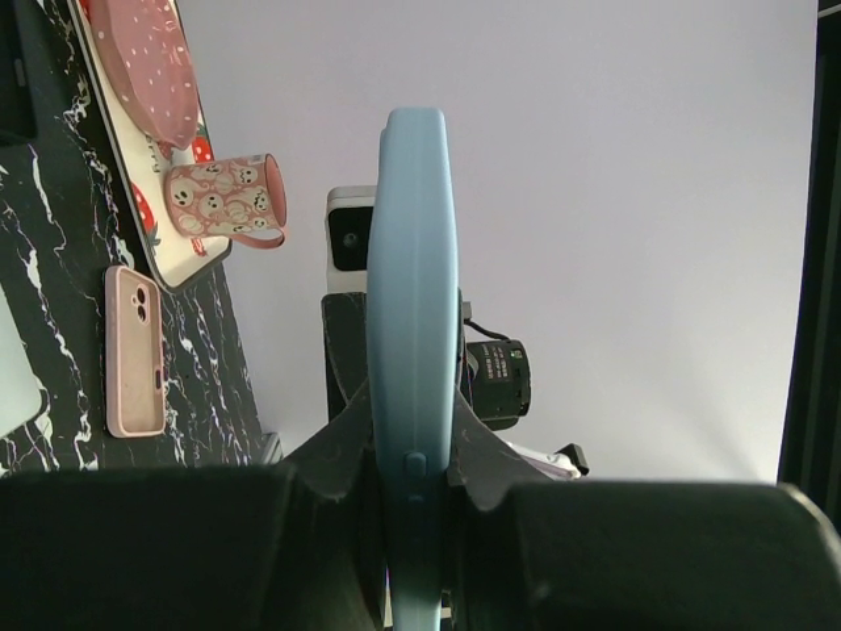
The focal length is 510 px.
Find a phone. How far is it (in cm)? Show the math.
Pixel: (136, 401)
Edges: (133, 271), (136, 436)
Apparent size = √((136 − 133)² + (436 − 271)²) = 165 px
Physical size ≈ 15.3 cm
Distance from the camera = focal length × physical size ÷ apparent size = 510 × 15.3 ÷ 165 = 47.3 cm
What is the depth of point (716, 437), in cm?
95.1
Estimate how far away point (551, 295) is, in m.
0.864
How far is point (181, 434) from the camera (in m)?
0.550
